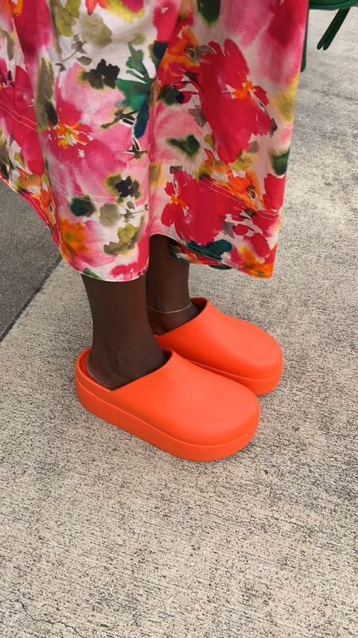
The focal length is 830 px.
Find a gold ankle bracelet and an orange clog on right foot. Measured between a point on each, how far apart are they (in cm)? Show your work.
Gold ankle bracelet: pixel (169, 311), depth ≈ 118.5 cm
Orange clog on right foot: pixel (177, 409), depth ≈ 112.2 cm
Offset in the image plane ≈ 13.3 cm
Depth offset = 118.5 - 112.2 = 6.3 cm
Total distance = √(offset in the image plane² + depth offset²) = √(13.3² + 6.3²) = 14.7 cm
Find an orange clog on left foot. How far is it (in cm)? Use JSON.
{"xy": [227, 348], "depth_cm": 119.3}
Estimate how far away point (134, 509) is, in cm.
109.3
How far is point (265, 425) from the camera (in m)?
1.189
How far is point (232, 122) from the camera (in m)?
0.935
